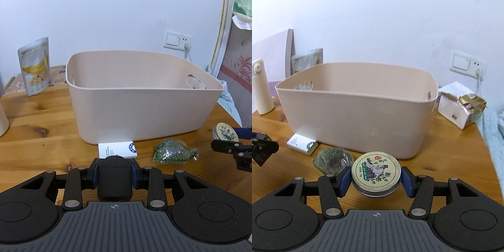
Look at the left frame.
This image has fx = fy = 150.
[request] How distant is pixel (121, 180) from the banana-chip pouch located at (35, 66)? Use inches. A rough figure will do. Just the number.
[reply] 15
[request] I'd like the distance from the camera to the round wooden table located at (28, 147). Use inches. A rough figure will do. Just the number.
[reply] 9
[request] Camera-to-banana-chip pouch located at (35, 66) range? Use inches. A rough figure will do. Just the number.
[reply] 13
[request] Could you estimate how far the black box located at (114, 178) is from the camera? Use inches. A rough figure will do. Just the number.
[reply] 5
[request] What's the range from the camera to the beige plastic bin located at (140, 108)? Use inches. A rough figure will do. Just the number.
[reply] 8
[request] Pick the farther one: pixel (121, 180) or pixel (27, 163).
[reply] pixel (27, 163)
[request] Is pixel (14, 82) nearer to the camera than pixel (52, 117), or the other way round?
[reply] pixel (52, 117)
